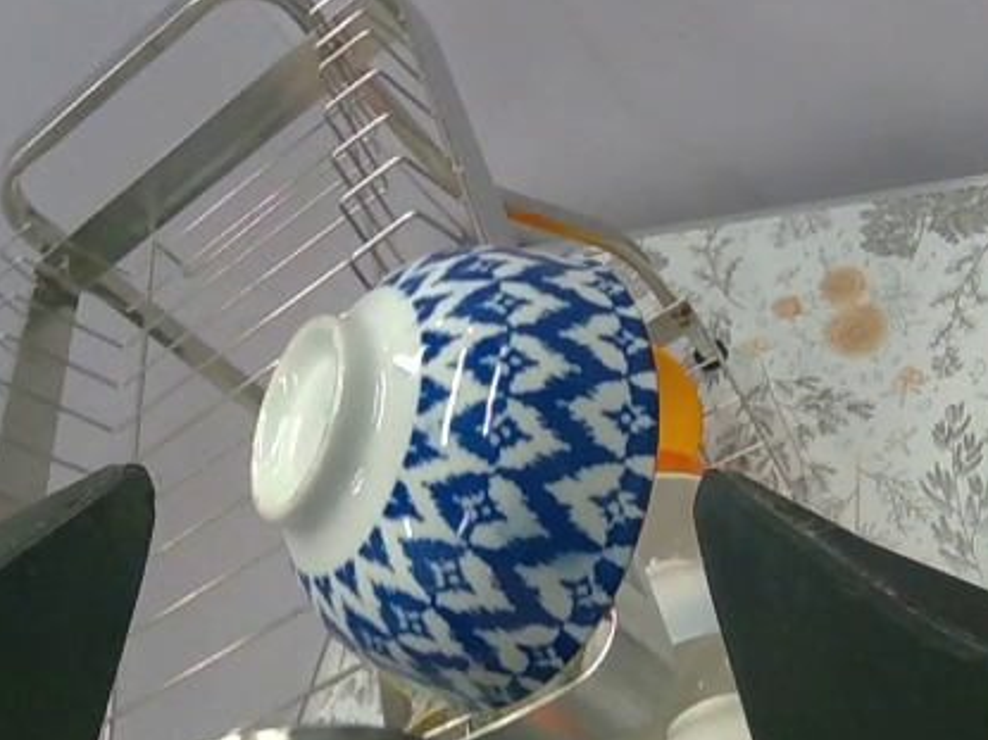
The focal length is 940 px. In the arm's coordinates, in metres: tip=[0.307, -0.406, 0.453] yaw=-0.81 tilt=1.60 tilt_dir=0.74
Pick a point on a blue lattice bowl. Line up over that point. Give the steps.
Blue lattice bowl: pixel (453, 467)
Spot straight below the gripper: (607, 643)
Gap right in the picture ≈ -0.009 m
Gap up in the picture ≈ 0.022 m
Picture right, in the arm's axes = (cos(yaw), sin(yaw)) = (cos(-0.81), sin(-0.81)) = (0.689, -0.724)
Picture up, in the arm's axes = (-sin(yaw), cos(yaw)) = (0.724, 0.689)
Move = gap right × picture right + gap up × picture up = -0.009 × (0.689, -0.724) + 0.022 × (0.724, 0.689) = (0.010, 0.022) m
Goal = tip + move = (0.307, -0.406) + (0.010, 0.022) = (0.317, -0.384) m
Length of the move = √(0.010² + 0.022²) = 0.024 m
Lined up already (within 0.02 m)? 0.024 ≥ 0.02, so no
